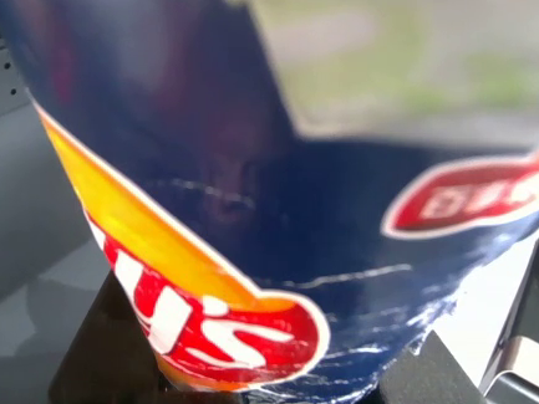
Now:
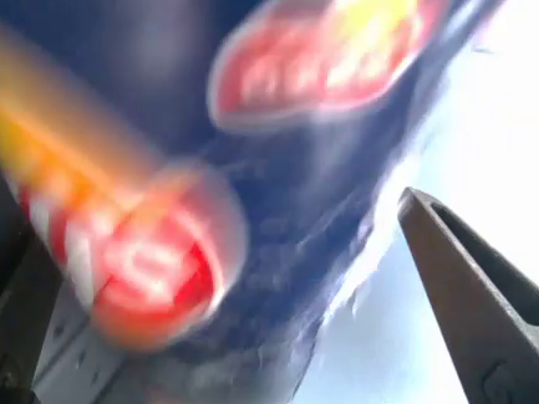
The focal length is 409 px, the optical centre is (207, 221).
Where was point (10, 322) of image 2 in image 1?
on the gripper
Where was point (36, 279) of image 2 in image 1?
on the gripper
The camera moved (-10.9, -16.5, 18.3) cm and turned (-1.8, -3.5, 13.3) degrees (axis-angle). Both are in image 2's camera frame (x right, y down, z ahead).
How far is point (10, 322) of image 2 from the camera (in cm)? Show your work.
Same point in image 1: it moves with the camera, so can't triangulate
Depth ≈ 8.3 cm
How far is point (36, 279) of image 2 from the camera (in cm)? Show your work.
Same point in image 1: it moves with the camera, so can't triangulate
Depth ≈ 9.4 cm
